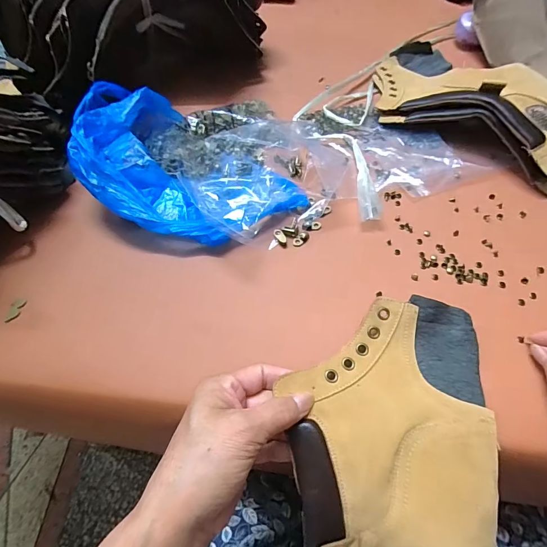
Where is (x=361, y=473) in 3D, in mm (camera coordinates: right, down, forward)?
(56, 128, 223)

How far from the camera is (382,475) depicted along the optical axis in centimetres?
22.6

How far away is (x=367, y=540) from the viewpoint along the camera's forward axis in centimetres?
22.4

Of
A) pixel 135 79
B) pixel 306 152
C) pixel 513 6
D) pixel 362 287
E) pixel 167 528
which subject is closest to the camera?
pixel 167 528

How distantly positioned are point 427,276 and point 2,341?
39.9cm

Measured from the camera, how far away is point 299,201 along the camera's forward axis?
35.9 cm

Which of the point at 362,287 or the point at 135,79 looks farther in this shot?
the point at 135,79

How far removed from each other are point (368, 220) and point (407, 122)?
153mm

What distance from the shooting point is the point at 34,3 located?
14.47 inches

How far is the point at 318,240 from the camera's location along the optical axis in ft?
1.11

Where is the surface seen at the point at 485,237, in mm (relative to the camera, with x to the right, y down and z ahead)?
(198, -33, 326)

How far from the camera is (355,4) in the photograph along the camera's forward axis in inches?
25.90

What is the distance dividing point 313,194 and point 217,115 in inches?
6.09

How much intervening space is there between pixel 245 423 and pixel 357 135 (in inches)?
13.58

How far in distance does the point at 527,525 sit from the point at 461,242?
0.27m

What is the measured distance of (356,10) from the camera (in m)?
0.67

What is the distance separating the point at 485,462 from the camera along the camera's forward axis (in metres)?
0.23

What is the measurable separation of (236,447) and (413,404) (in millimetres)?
127

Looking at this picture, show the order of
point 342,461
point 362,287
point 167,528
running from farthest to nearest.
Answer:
point 362,287, point 342,461, point 167,528

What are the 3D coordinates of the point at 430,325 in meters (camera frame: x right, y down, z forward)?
(0.121, 0.040, 0.269)

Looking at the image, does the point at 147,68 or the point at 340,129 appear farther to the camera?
the point at 147,68

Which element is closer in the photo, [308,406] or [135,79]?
[308,406]

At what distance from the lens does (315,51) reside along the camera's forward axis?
0.68 meters
